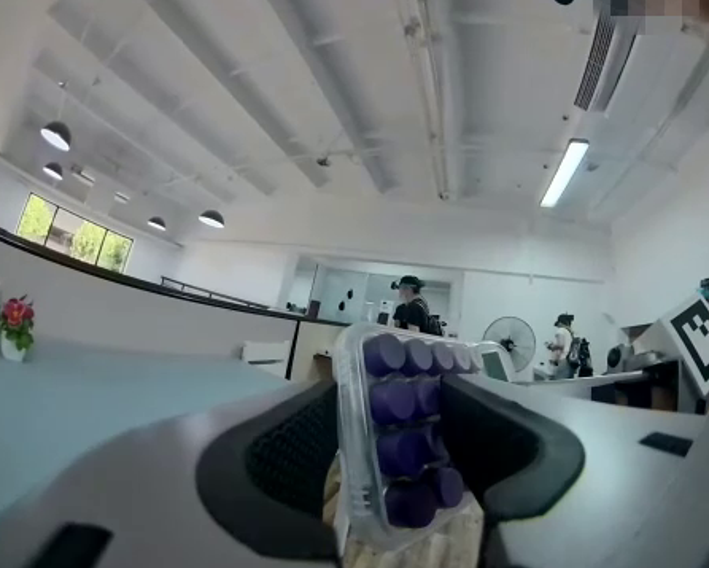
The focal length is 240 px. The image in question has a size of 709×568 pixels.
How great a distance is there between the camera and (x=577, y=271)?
2745 millimetres

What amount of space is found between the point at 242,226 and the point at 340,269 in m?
2.671

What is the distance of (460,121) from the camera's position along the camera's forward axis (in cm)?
224.0

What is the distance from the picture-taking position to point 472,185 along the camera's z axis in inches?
131.82

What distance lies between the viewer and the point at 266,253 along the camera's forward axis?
5.192 metres

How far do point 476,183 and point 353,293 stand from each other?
3819mm

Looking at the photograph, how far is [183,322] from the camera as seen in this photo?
3.074ft

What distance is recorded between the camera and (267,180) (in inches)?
196.41

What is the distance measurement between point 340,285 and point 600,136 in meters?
5.797

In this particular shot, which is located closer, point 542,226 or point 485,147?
point 485,147

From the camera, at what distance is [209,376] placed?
81.6 centimetres

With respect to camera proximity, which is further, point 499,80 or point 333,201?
point 333,201

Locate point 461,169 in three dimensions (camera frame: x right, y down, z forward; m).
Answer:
(1.546, -1.675, 3.037)

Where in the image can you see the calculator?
(410, 404)

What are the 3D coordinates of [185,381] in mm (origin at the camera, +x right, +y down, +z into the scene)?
(-554, 320, 698)

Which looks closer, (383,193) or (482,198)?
(482,198)

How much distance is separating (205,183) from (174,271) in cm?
286.1

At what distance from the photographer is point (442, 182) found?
3.257m
